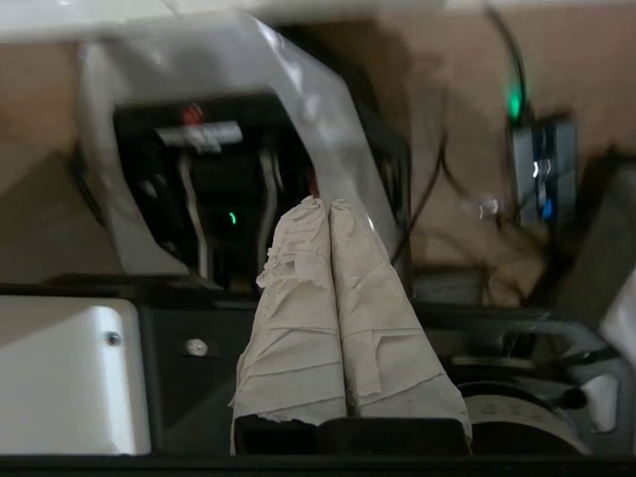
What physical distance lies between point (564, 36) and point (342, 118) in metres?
0.410

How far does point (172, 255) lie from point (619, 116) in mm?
803

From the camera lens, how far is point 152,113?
0.594m

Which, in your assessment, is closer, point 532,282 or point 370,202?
point 370,202

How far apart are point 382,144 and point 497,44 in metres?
0.303

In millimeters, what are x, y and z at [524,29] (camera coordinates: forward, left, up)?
(689, -326, 332)

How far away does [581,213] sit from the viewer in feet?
2.632

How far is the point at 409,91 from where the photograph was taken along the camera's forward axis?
765 mm

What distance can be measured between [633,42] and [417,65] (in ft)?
1.060

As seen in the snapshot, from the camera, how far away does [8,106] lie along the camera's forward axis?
0.922 m

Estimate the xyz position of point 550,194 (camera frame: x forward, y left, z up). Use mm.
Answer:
(784, -414, 79)

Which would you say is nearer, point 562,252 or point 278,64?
point 278,64

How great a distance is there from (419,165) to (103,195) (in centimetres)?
57.8

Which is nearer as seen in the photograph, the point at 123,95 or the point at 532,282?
the point at 123,95

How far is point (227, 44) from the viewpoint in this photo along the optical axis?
1.706 ft

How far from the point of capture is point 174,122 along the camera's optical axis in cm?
59.6

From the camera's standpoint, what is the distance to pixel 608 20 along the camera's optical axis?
26.22 inches

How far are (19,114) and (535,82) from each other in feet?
3.542

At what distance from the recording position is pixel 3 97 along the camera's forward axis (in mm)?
906

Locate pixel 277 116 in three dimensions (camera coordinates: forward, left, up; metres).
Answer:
(0.571, 0.056, 0.166)

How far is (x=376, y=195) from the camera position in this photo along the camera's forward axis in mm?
618
